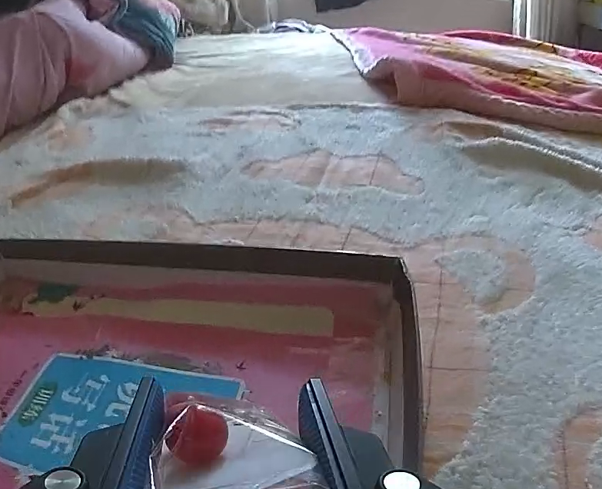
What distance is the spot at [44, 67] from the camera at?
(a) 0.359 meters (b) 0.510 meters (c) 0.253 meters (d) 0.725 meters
d
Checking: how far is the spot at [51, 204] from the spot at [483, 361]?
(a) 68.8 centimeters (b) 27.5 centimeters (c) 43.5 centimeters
c
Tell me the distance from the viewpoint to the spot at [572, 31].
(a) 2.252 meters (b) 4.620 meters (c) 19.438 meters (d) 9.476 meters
a
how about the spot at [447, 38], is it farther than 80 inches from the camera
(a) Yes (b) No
b
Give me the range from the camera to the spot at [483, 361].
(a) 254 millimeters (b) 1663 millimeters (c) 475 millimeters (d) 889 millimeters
a
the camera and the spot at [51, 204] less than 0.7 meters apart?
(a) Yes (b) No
a
